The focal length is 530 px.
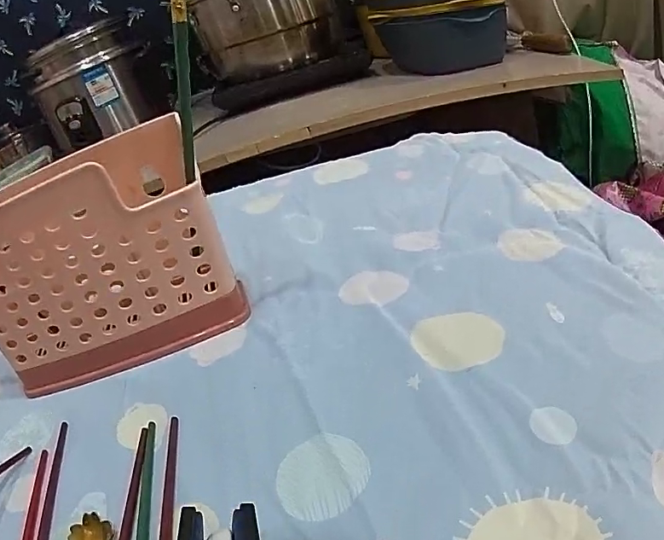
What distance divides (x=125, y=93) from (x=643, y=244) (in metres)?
0.887

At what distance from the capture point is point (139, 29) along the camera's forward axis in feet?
3.589

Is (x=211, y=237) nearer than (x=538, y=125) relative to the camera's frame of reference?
Yes

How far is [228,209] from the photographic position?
1.811 feet

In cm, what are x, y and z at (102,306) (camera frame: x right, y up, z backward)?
(-15.0, -2.1, -32.6)

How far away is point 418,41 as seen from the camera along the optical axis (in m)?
0.753

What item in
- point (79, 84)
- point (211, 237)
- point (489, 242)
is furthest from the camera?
point (79, 84)

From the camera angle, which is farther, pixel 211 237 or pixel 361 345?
pixel 211 237

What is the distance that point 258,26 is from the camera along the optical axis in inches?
31.62

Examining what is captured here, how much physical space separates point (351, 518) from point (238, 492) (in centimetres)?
6.0

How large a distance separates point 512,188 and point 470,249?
0.371ft

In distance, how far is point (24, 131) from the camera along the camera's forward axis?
1.055 m

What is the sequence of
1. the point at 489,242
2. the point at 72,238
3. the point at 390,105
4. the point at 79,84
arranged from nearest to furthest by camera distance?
the point at 72,238 → the point at 489,242 → the point at 390,105 → the point at 79,84

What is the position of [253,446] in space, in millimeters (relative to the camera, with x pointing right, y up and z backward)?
(-39, -90, -258)

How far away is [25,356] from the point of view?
0.330 meters

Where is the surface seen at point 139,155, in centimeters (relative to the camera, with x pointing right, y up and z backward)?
(-12.9, 8.4, -34.8)

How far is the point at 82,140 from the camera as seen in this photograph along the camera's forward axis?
2.977ft

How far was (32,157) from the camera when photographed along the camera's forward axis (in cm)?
90.4

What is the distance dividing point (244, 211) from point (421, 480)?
373 millimetres

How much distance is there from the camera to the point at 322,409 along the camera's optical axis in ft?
0.884

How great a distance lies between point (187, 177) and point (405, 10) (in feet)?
1.835

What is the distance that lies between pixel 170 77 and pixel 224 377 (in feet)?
3.502

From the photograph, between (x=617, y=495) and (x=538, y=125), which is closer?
(x=617, y=495)
